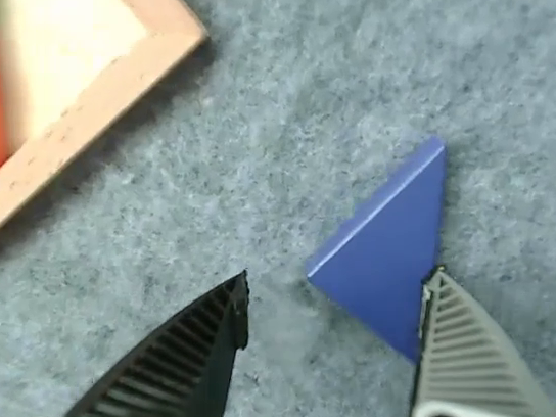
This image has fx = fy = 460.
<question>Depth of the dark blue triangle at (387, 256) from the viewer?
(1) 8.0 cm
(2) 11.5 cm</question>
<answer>2</answer>
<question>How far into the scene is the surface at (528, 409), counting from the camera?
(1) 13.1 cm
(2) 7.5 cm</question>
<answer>2</answer>
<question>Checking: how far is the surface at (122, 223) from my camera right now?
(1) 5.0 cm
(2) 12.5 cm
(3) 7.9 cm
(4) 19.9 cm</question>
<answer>2</answer>
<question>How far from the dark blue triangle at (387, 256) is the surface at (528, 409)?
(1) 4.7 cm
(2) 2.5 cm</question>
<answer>1</answer>
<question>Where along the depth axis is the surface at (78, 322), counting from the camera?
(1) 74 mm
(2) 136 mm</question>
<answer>2</answer>
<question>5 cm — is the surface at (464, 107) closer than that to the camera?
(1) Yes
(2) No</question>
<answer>2</answer>
